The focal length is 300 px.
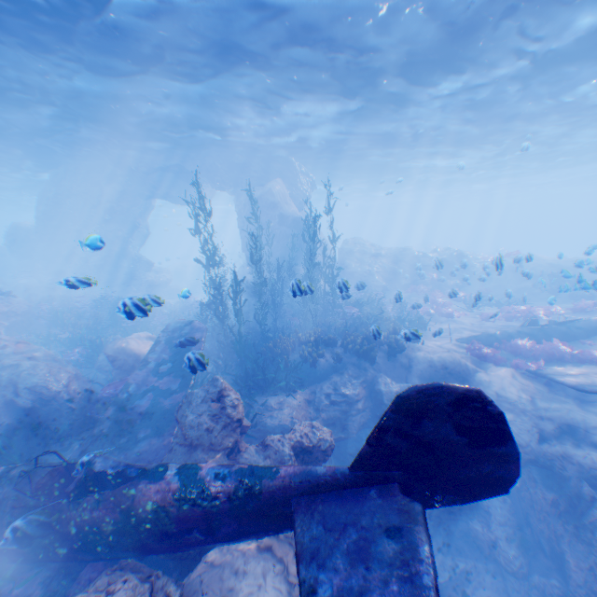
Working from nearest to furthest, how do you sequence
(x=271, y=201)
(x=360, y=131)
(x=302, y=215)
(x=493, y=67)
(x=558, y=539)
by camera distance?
(x=558, y=539), (x=493, y=67), (x=360, y=131), (x=271, y=201), (x=302, y=215)

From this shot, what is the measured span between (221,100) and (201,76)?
227 centimetres

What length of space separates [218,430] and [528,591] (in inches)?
438

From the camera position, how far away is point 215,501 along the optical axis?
4211 millimetres

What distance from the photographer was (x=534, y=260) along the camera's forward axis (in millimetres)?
24562

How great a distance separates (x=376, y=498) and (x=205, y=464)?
256cm

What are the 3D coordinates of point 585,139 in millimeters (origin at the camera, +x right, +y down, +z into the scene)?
(24474, -13570, 25469)

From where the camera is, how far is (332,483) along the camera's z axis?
13.1 ft

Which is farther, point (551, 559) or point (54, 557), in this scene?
point (551, 559)

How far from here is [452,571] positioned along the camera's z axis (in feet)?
32.5

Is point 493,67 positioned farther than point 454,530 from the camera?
Yes

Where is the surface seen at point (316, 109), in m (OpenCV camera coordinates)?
(1.04, -10.85, 17.14)

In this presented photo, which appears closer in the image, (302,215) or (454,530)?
(454,530)

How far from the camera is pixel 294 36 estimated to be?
1098 centimetres

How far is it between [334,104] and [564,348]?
16256 mm

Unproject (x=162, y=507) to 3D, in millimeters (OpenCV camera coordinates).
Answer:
(-1970, 3039, 4332)

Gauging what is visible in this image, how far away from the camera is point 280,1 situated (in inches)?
368

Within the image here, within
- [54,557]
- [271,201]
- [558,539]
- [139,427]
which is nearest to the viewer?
[54,557]

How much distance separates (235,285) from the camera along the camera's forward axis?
11414mm

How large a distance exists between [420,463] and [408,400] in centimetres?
96

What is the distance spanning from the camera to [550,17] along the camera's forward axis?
418 inches

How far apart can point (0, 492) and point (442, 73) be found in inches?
798

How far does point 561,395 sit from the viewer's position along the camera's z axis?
1067 centimetres
